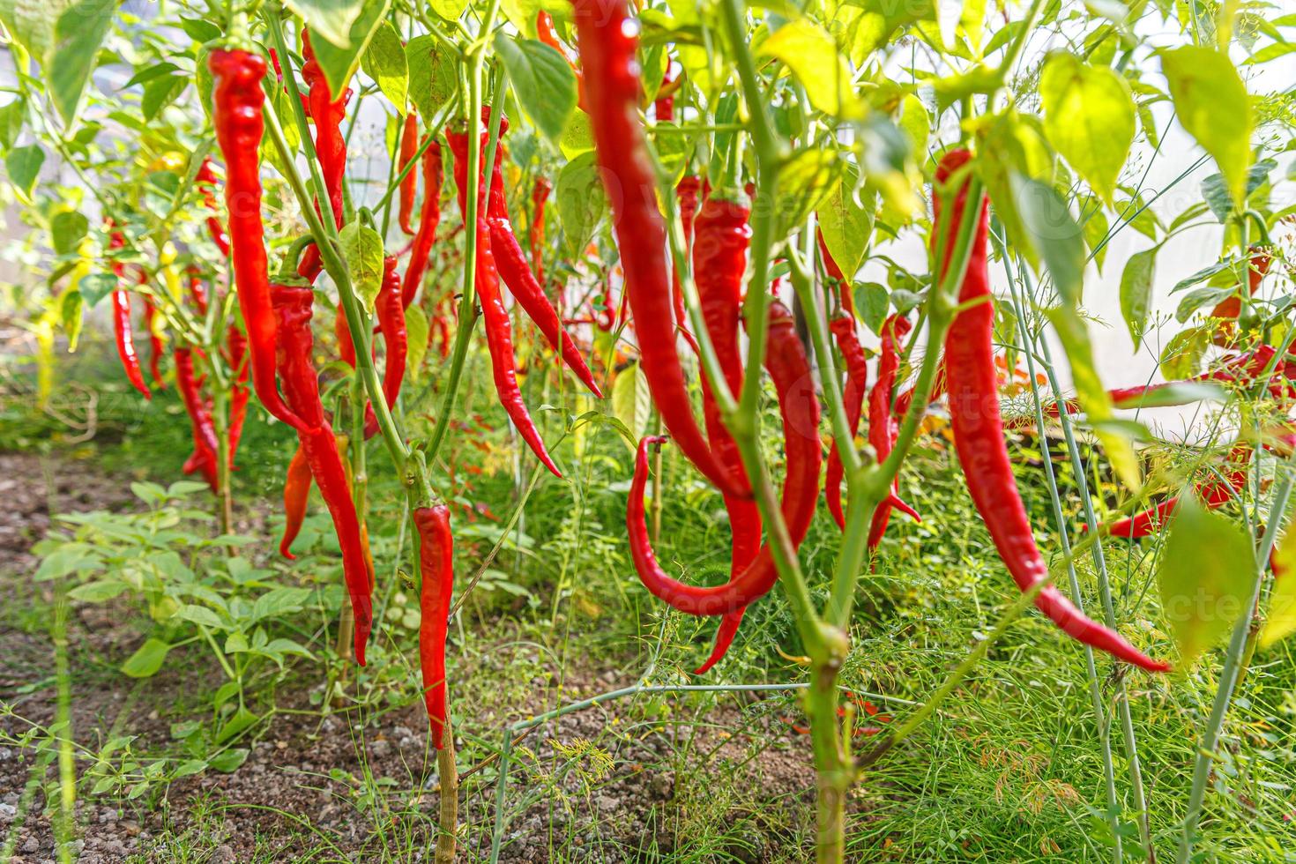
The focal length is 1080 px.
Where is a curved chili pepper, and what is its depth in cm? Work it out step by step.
Pixel: (990, 434)
Edge pixels: (943, 158), (1072, 636)
Span in the image = sqrt((1072 - 943)^2 + (636 - 158)^2) = 495 px
Actual span: about 17.3 cm
Distance = focal length * actual span / span in the image = 1080 * 17.3 / 495 = 37.7 cm
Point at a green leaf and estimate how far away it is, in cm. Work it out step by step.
Pixel: (1095, 395)
Edge pixels: (1059, 307), (1133, 488)
Span in the image = sqrt((1133 - 1059)^2 + (488 - 307)^2) = 196 px
Actual span: about 5.2 cm
Distance = focal length * actual span / span in the image = 1080 * 5.2 / 196 = 28.7 cm
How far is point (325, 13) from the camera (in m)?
0.315
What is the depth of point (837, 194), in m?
0.418
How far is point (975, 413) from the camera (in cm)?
38.2
